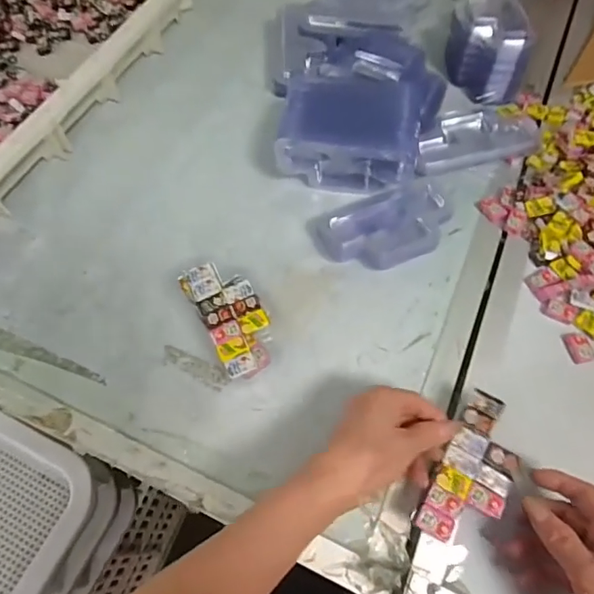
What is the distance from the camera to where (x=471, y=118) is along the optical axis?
55.9cm

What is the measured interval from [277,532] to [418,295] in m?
0.261

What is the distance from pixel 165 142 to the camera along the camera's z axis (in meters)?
0.572

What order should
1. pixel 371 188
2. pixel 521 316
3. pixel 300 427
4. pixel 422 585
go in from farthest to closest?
1. pixel 371 188
2. pixel 521 316
3. pixel 300 427
4. pixel 422 585

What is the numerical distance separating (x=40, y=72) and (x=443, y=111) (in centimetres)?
52.4

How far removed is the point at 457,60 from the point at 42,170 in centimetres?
52.4

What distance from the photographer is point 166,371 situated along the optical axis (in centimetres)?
44.0

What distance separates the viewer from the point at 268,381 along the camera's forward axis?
1.409 feet

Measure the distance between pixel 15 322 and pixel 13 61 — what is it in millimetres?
377

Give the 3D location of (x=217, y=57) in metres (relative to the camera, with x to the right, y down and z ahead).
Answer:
(-0.109, -0.327, 0.651)

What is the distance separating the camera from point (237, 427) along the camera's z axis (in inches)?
16.35

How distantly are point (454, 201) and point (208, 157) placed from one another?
28.2 centimetres

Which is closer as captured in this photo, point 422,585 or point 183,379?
point 422,585

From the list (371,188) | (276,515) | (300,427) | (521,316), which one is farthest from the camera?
(371,188)

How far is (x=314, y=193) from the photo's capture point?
0.525 meters

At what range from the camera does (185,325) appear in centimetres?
46.3

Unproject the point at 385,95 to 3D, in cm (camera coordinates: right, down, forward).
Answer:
(9.5, -21.6, 51.1)

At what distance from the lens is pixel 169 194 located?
533mm

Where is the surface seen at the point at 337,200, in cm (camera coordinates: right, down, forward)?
(4.4, -10.5, 51.9)

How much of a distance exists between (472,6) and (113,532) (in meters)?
0.747

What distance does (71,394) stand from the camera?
42.9cm

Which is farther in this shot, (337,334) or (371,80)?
(371,80)

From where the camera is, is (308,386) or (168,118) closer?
(308,386)
